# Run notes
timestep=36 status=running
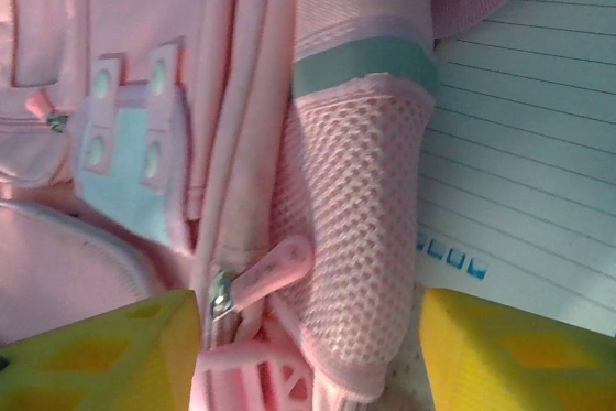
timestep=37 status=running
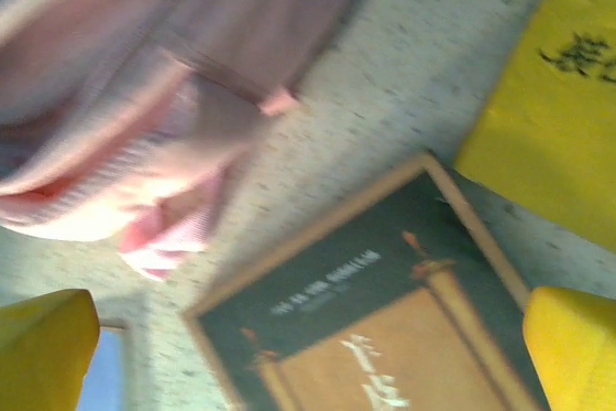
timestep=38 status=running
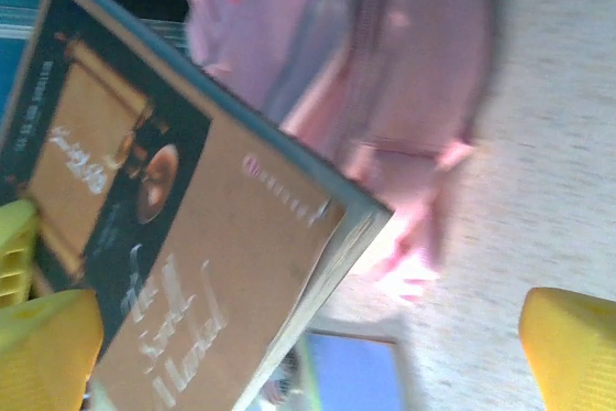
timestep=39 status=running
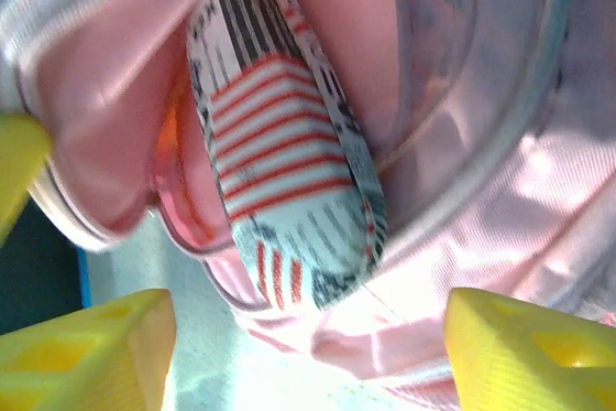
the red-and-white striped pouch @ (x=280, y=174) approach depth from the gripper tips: 1.9 in
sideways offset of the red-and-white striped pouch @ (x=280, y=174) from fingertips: left by 0.3 in
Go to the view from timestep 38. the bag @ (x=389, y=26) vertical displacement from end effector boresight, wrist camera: up by 1.3 in
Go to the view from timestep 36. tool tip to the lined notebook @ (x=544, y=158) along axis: 1.8 in
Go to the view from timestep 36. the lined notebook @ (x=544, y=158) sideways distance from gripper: right by 2.8 in
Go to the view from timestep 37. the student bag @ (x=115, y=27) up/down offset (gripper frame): up by 1.5 in
